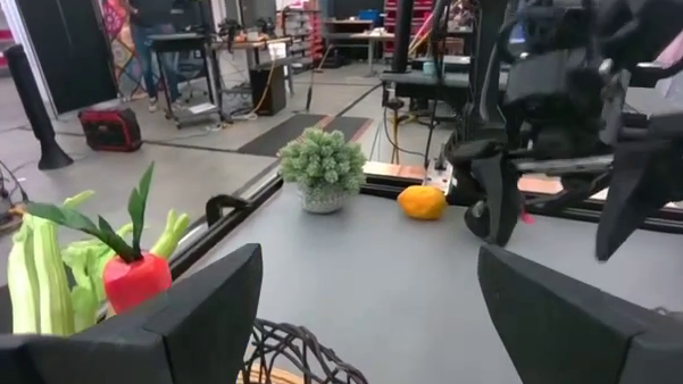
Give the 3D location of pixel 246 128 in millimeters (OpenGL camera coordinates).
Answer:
(-987, 651, -3806)

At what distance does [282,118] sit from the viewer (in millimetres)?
4113

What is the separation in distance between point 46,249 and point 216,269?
257mm

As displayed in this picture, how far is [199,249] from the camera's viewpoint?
53.5 centimetres

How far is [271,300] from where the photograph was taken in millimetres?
451

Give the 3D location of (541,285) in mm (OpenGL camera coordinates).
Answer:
(43, -20, -78)

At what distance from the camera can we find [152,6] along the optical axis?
3433 millimetres

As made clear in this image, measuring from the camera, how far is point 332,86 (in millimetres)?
5149

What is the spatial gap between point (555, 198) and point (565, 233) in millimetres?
66

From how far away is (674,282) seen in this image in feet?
1.518

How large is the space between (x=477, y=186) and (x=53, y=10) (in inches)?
184.56

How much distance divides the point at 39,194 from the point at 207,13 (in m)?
2.277

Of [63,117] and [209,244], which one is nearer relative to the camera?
[209,244]

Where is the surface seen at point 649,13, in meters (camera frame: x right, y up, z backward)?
(0.208, 0.121, -0.250)

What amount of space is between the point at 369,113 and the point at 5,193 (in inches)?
126.45

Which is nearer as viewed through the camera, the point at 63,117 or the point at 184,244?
the point at 184,244

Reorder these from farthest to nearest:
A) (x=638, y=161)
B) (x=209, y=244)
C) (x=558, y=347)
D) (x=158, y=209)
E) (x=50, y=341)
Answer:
(x=158, y=209)
(x=209, y=244)
(x=638, y=161)
(x=558, y=347)
(x=50, y=341)

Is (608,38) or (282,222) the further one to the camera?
(282,222)

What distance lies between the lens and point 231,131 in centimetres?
374.2

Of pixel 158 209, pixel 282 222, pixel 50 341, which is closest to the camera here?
pixel 50 341

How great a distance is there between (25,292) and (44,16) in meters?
4.524

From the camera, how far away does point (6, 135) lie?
11.630 feet

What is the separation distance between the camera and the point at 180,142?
137.40 inches
